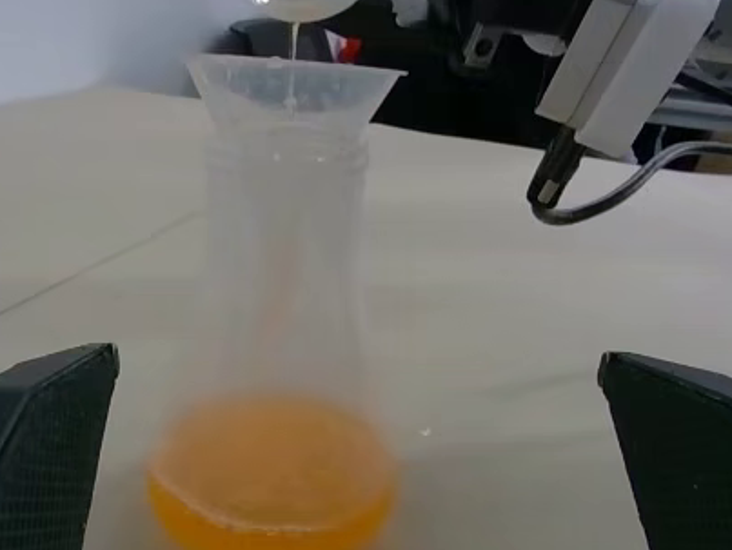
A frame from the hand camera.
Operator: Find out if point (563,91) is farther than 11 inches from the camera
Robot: no
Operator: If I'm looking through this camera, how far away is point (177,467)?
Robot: The camera is 23.9 centimeters from point (177,467).
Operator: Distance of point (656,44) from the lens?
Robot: Estimated at 20.5 centimeters.
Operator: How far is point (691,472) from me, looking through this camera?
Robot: Roughly 8.0 centimeters from the viewpoint.
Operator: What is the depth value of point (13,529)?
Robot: Looks like 6.2 centimeters.
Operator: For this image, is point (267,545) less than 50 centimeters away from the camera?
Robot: yes
